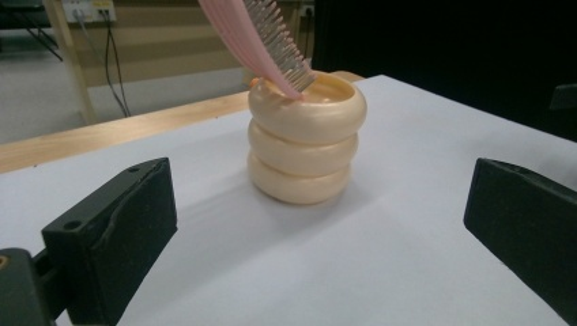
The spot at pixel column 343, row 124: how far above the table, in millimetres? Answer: 85 millimetres
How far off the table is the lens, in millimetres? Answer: 190 millimetres
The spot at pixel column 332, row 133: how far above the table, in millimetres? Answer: 80 millimetres
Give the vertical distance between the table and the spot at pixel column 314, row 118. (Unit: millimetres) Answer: 92 millimetres
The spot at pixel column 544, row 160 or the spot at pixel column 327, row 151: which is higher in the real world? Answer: the spot at pixel column 327, row 151
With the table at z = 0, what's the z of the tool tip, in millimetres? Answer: 125 millimetres
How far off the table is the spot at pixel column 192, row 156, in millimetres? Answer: 0 millimetres
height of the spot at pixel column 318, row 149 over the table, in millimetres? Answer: 63 millimetres
